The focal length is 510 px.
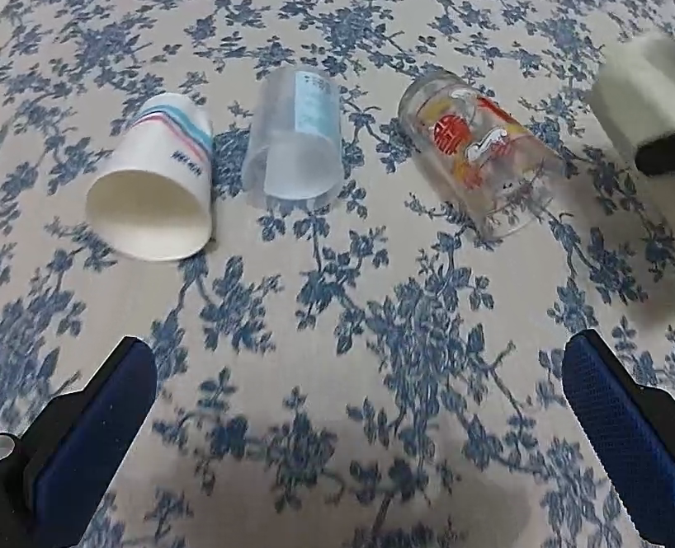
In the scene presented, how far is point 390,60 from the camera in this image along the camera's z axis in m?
0.40

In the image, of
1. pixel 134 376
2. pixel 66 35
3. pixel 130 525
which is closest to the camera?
pixel 134 376

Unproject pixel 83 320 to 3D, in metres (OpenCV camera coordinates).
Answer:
(-0.141, 0.030, 0.258)

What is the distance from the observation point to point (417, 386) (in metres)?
0.25

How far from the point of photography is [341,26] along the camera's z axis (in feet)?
1.40

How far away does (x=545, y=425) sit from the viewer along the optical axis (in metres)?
0.24

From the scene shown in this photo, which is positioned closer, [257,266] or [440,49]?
[257,266]

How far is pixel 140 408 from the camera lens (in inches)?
4.48

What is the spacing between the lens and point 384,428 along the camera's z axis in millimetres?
238

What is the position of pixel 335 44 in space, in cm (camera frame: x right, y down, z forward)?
(-0.3, -20.0, 41.0)

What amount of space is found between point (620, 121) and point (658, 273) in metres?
0.12

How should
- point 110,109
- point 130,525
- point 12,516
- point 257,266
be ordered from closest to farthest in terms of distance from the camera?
point 12,516 → point 130,525 → point 257,266 → point 110,109

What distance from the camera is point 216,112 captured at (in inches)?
13.91

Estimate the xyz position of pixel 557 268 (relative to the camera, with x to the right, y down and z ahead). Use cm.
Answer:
(13.5, -0.1, 29.4)

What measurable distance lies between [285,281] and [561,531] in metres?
0.20

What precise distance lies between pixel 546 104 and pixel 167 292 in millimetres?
329

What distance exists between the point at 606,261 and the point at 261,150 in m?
0.23

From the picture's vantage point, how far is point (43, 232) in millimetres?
287

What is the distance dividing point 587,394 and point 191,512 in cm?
18.3

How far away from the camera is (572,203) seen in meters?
0.32

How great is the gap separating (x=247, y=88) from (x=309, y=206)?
0.13 meters

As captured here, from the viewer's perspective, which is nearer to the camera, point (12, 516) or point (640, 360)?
point (12, 516)
